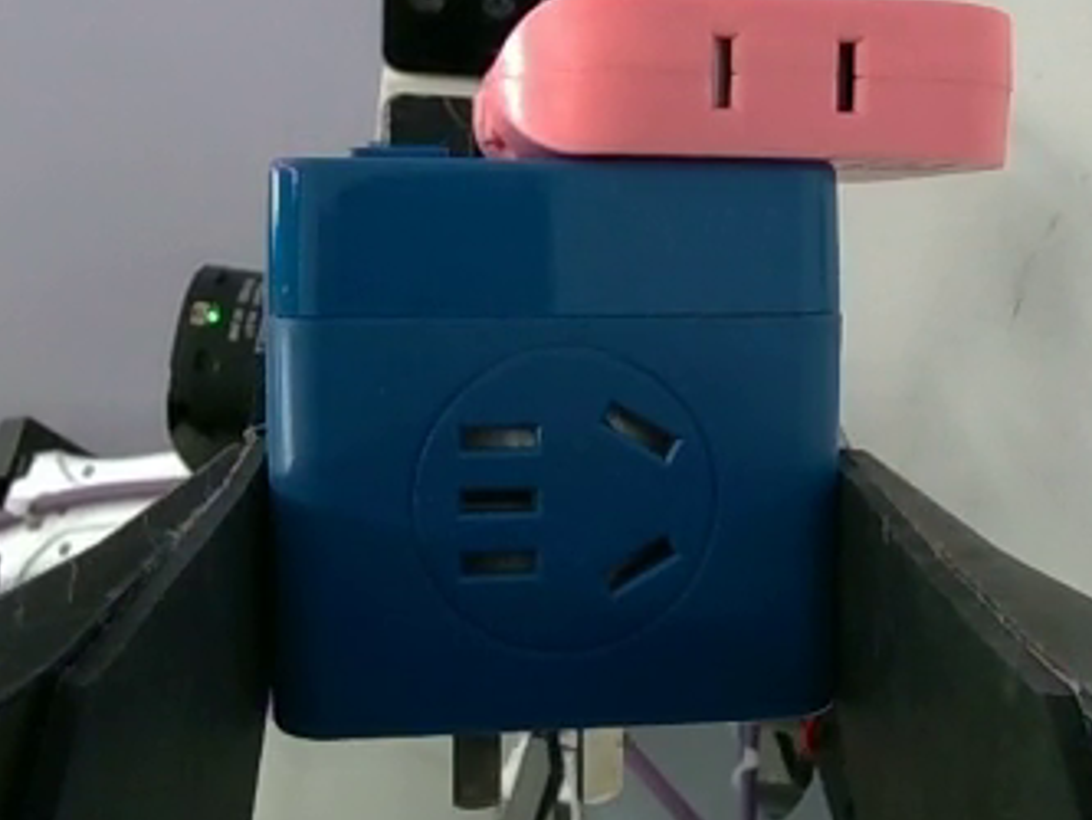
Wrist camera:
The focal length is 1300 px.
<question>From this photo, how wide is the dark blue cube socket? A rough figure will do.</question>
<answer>57 mm</answer>
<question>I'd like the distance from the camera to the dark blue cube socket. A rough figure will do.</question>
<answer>127 mm</answer>
